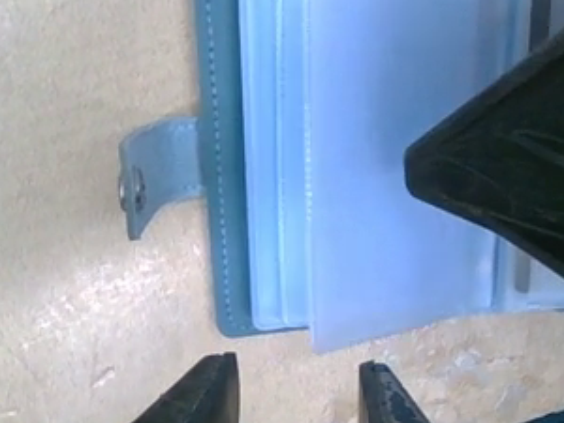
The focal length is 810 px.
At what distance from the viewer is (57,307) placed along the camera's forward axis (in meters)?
0.230

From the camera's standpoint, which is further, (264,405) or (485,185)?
(264,405)

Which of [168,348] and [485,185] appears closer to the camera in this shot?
[485,185]

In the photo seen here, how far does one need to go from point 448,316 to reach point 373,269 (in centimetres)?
3.0

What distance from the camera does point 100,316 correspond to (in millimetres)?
232

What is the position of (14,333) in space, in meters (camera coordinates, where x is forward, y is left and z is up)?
(0.231, 0.075, -0.034)

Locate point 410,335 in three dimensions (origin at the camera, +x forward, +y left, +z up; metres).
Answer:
(0.243, -0.039, -0.038)

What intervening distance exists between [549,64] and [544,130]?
0.014 m

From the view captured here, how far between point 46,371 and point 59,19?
9.8 cm

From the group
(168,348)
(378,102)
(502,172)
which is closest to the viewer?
(502,172)

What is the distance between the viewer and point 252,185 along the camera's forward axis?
0.707 ft

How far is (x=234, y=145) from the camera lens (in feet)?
0.704

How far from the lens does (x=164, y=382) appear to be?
24.0 centimetres

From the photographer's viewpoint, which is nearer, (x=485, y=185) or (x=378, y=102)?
(x=485, y=185)

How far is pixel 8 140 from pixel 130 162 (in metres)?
0.033

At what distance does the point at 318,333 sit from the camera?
0.763 ft

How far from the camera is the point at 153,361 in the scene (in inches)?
9.37

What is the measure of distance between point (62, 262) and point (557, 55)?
144 mm

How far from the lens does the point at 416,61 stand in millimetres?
210

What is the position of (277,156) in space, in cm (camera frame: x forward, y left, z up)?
(21.5, 0.1, 1.4)

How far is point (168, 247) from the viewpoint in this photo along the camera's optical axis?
228 millimetres

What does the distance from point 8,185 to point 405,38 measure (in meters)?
0.111

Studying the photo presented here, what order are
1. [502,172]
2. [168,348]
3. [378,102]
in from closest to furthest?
[502,172] → [378,102] → [168,348]
